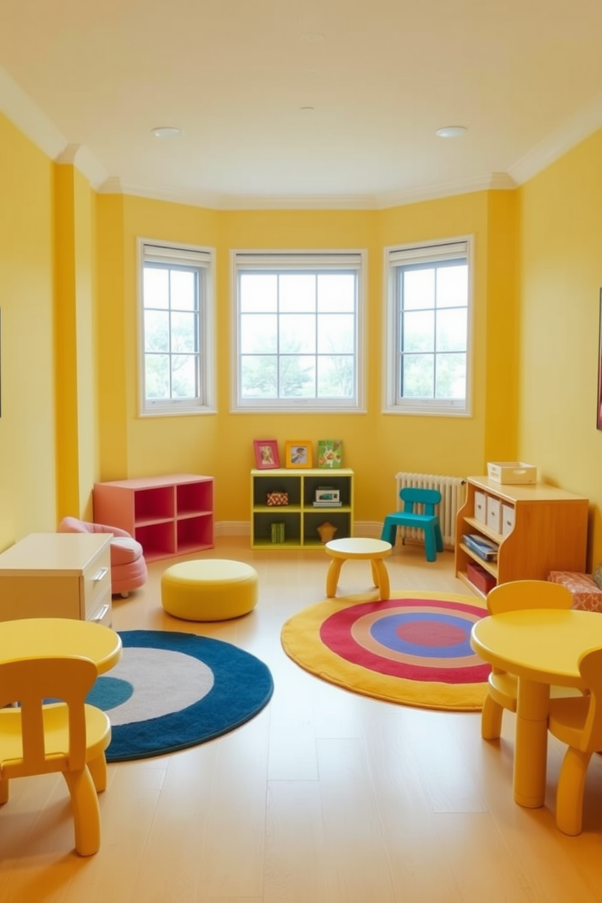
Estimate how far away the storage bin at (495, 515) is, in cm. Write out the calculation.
Edge pixels: (494, 498), (494, 532)
Real size ≈ 22.0 cm
Size in the image = 532 − 498 = 34 px
Focal length ≈ 790 px
Depth = focal length × real size / size in the image = 790 × 22.0 / 34 = 511.2 cm
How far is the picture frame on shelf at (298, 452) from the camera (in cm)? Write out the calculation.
Edge pixels: (299, 440), (299, 468)
Real size ≈ 24.3 cm
Size in the image = 468 − 440 = 28 px
Depth = focal length × real size / size in the image = 790 × 24.3 / 28 = 685.6 cm
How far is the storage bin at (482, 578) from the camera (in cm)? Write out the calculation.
Edge pixels: (466, 563), (493, 588)
Real size ≈ 23.6 cm
Size in the image = √((493 − 466)² + (588 − 563)²) = 37 px
Depth = focal length × real size / size in the image = 790 × 23.6 / 37 = 503.9 cm
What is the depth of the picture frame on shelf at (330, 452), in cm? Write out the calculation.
Edge pixels: (330, 439), (330, 468)
Real size ≈ 25.3 cm
Size in the image = 468 − 439 = 29 px
Depth = focal length × real size / size in the image = 790 × 25.3 / 29 = 689.2 cm
